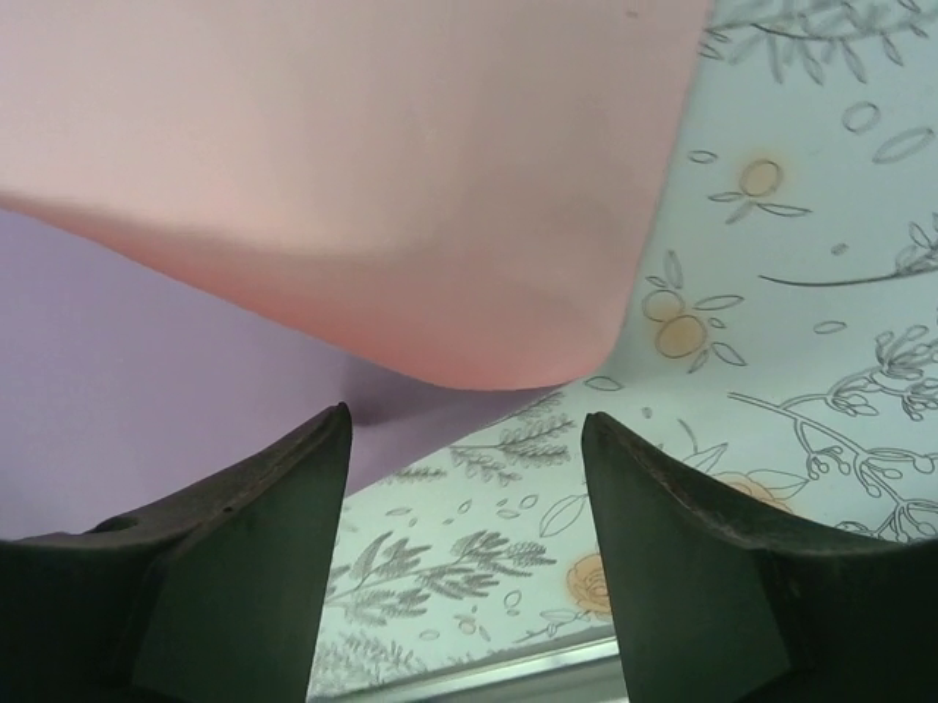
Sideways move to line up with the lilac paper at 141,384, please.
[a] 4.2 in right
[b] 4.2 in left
b

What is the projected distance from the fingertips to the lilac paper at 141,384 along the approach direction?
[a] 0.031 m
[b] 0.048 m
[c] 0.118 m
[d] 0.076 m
a

